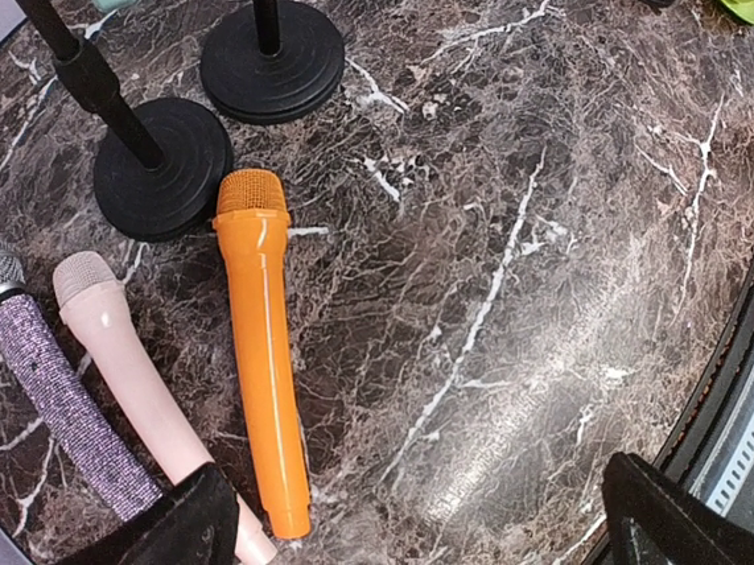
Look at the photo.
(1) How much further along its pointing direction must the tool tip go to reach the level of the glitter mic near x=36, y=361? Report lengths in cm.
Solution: 10.5 cm
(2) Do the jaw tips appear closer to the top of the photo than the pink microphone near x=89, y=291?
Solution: no
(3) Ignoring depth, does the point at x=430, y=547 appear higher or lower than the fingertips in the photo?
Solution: lower
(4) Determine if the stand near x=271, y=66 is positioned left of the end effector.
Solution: yes
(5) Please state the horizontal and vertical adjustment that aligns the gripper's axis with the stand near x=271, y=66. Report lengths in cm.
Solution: left 10.8 cm, up 8.7 cm
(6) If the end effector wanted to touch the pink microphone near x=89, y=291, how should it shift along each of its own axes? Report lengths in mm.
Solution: left 199 mm, down 28 mm, forward 133 mm
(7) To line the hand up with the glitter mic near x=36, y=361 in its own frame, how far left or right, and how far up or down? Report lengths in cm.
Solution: left 24.6 cm, down 6.6 cm
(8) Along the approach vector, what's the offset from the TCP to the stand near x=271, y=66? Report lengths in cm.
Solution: 27.1 cm
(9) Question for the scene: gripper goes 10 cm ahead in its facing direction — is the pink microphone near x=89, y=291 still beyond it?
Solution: yes
